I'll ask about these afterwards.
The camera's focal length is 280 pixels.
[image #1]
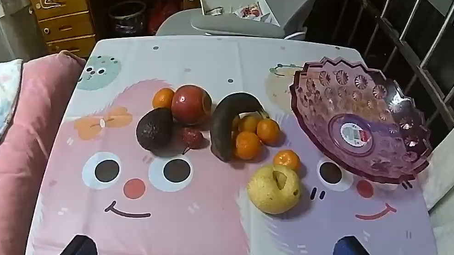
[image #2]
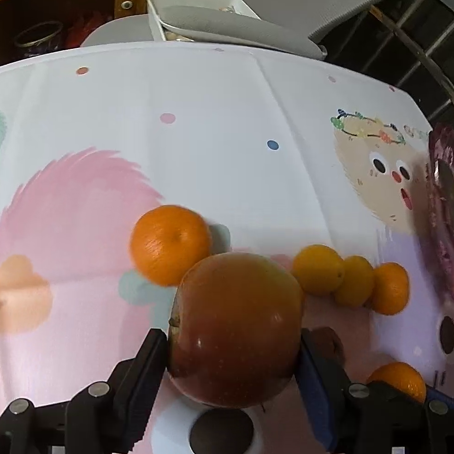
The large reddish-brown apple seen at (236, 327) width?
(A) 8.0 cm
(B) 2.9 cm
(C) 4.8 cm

(C)

